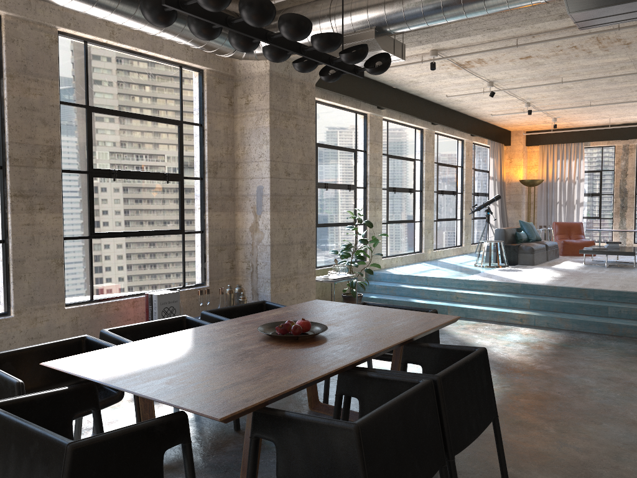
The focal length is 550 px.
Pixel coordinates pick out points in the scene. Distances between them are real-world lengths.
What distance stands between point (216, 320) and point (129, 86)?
9.39 feet

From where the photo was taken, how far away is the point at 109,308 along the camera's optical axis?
5.46 m

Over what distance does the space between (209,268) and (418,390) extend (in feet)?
14.5

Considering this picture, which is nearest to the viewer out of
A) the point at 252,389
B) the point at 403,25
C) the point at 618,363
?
the point at 252,389

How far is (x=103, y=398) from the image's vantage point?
3239 mm

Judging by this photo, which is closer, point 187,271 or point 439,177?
point 187,271

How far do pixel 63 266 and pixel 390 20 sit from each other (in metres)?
3.74

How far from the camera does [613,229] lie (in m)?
13.7

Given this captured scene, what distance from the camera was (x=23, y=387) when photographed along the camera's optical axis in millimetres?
2716

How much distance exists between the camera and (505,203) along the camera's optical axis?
1493cm

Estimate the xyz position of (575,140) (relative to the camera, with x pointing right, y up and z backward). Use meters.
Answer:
(6.77, 2.59, -14.56)

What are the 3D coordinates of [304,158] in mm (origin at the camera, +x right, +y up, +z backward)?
(-178, 1026, -7028)

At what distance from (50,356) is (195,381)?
132cm

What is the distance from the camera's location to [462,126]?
12294 mm

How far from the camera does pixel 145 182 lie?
5.84 m

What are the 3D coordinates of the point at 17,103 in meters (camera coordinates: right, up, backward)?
(-2.56, 1.15, -4.69)

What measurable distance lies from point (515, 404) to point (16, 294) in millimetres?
4236

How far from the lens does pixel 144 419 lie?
3.04m

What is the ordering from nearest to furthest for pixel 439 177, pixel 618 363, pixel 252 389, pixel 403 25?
pixel 252 389
pixel 403 25
pixel 618 363
pixel 439 177

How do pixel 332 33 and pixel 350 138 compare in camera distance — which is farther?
pixel 350 138

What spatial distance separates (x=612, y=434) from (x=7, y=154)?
513cm

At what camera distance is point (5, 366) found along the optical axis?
10.2 feet
